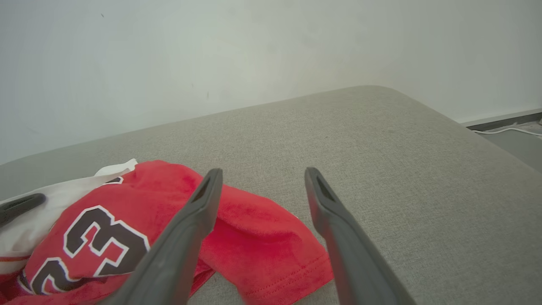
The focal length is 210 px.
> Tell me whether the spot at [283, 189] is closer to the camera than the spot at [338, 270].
no
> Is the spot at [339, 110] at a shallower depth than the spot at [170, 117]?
yes
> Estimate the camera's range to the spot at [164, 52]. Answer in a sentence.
Judging by eye, the spot at [164, 52] is 532 mm from the camera.
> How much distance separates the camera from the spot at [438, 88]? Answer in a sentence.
The depth of the spot at [438, 88] is 667 mm.
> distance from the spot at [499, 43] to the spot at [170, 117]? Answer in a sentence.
Going straight from the spot at [499, 43] to the spot at [170, 117] covers 1044 mm.
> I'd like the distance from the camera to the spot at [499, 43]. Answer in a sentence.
In camera coordinates, the spot at [499, 43] has a depth of 602 mm.
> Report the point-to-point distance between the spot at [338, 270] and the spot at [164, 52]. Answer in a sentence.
The estimated distance from the spot at [164, 52] to the spot at [338, 270] is 626 mm.
